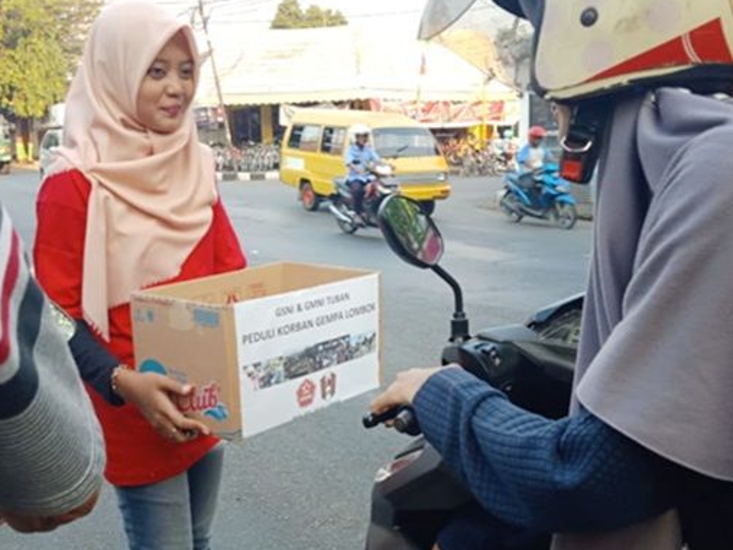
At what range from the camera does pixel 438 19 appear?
5.07 ft

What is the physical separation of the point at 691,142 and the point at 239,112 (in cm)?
3405

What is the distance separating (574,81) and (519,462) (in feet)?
1.88

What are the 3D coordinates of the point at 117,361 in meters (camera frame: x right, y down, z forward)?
(-0.56, 0.19, 1.94)

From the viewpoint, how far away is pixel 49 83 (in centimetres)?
3245

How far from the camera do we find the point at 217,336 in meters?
1.67

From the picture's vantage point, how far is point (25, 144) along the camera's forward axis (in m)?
36.8

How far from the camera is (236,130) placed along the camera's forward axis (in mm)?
34331

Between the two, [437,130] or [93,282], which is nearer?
[93,282]

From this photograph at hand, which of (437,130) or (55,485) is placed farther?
(437,130)

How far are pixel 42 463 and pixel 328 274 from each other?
1.25 m

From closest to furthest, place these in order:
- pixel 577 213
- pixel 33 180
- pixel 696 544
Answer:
pixel 696 544, pixel 577 213, pixel 33 180

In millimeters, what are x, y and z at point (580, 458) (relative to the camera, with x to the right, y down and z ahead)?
(264, 226, 1039)

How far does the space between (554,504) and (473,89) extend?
96.8 ft

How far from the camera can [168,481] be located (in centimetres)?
202

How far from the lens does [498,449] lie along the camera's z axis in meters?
1.12

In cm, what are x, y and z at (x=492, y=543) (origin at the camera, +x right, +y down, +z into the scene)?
(24, 51, 161)

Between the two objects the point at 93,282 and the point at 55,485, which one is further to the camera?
the point at 93,282

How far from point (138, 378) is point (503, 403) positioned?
36.7 inches

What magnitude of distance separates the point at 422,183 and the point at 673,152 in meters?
14.8

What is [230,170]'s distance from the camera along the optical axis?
27.4m

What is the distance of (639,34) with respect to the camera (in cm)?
119

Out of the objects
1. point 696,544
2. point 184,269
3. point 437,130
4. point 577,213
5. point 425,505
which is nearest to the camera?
point 696,544
